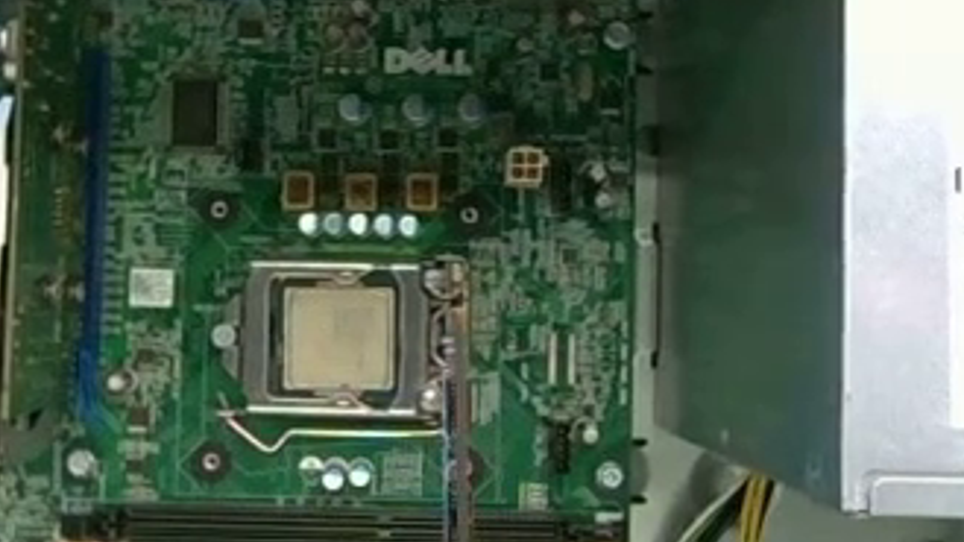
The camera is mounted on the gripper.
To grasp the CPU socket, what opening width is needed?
About 5.4 cm.

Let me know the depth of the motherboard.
About 34.9 cm.

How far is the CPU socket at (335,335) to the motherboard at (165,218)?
About 6.2 cm.

